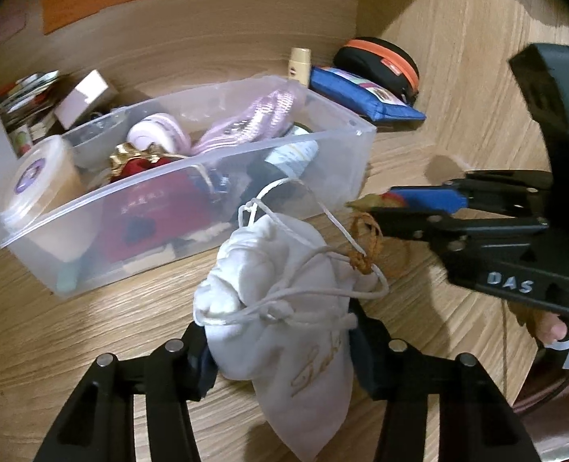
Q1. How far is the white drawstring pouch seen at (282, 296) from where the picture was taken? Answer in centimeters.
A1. 8.1 centimeters

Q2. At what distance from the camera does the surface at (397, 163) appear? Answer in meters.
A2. 0.268 meters

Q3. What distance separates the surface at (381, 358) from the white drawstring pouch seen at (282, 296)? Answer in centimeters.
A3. 4.0 centimeters

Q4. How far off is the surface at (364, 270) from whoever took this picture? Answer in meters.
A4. 0.104 meters

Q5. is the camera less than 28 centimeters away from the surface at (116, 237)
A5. yes

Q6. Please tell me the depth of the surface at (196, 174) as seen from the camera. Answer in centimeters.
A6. 11.8 centimeters

